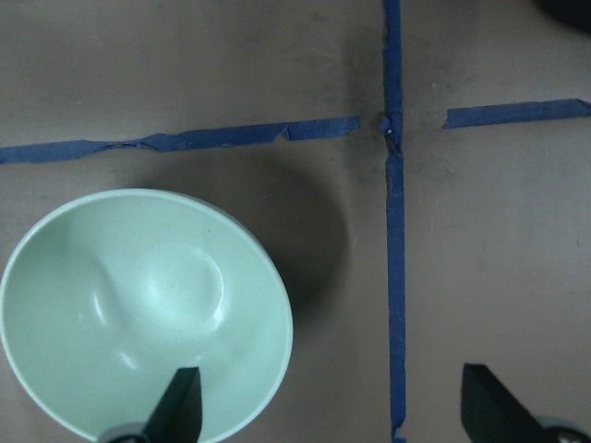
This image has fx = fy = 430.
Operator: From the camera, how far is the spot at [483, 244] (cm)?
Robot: About 24.6 centimetres.
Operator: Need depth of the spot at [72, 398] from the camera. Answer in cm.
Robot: About 21.8 centimetres.
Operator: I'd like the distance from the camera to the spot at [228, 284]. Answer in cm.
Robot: About 24.0 centimetres.
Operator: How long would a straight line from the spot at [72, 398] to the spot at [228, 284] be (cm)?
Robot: About 9.6 centimetres.
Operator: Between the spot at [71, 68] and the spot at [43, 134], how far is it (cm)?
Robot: About 3.7 centimetres.
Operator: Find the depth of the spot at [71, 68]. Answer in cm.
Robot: About 21.6 centimetres.
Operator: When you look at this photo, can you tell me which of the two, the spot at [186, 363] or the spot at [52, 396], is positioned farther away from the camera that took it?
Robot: The spot at [186, 363].
